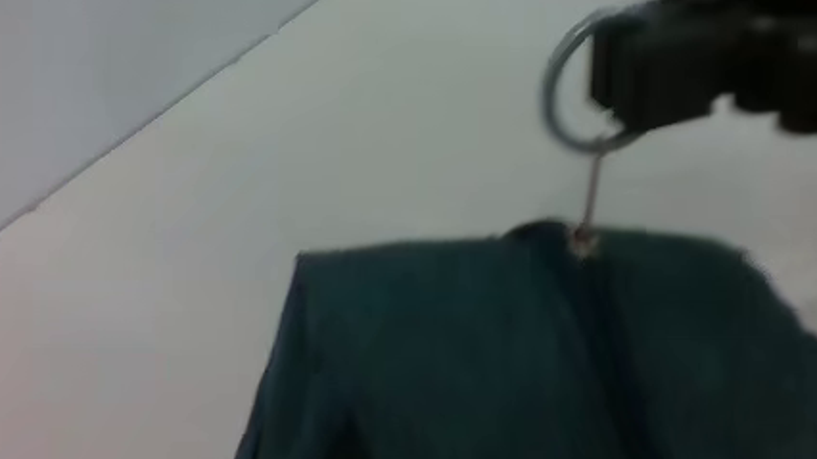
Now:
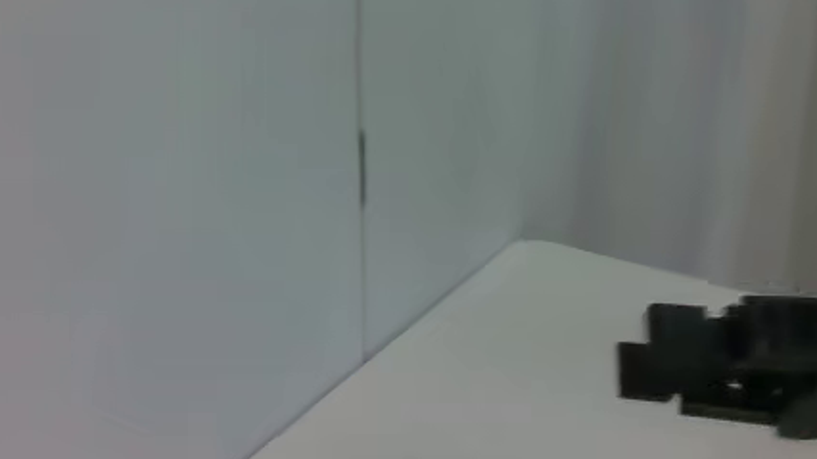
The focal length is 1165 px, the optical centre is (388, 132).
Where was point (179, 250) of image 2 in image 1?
out of view
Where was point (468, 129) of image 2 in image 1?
out of view
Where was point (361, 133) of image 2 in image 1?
out of view
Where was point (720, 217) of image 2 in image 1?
out of view
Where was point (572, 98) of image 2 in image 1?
out of view
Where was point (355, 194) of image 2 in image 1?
out of view
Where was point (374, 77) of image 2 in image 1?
out of view
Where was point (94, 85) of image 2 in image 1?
out of view
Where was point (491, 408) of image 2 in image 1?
out of view
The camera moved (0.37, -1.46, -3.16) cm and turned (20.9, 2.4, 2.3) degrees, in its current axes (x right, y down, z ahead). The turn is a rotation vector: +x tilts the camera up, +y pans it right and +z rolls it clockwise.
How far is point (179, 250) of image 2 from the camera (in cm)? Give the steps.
Same point in image 1: out of view, so can't triangulate
Depth ≈ 52.5 cm
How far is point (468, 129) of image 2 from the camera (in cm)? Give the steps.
Same point in image 1: out of view, so can't triangulate
Depth ≈ 74.4 cm
